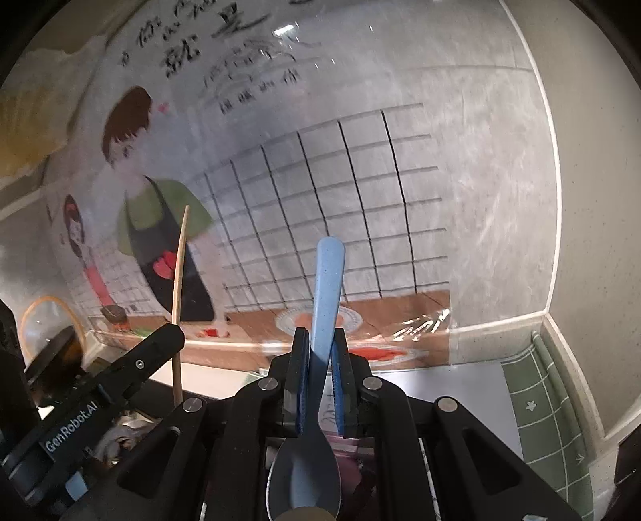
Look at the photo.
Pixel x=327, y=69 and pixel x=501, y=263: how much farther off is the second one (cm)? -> 4.4
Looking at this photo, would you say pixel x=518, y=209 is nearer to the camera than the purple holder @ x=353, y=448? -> No.
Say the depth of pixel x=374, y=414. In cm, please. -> 7.1
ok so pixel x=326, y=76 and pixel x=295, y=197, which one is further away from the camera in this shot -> pixel x=295, y=197
